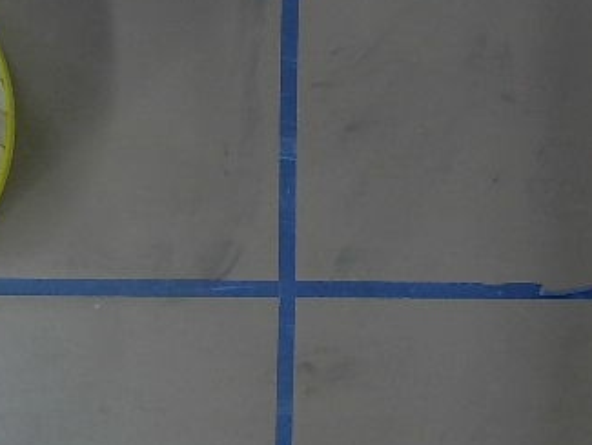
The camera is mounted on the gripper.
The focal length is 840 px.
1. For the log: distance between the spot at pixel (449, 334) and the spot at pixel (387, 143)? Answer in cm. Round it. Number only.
12
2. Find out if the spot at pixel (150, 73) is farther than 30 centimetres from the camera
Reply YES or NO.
YES
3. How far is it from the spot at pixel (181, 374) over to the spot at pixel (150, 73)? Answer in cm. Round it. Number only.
17
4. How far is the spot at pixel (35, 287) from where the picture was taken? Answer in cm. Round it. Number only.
48
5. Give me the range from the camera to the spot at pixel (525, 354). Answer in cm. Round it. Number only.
50
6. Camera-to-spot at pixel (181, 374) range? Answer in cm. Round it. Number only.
49
